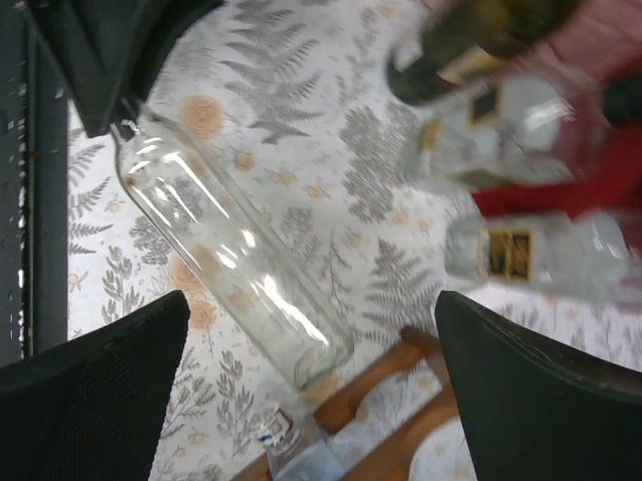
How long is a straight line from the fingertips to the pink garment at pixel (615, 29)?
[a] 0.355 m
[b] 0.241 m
a
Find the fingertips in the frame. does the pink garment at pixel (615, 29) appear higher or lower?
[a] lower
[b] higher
b
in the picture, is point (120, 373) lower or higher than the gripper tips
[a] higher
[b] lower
b
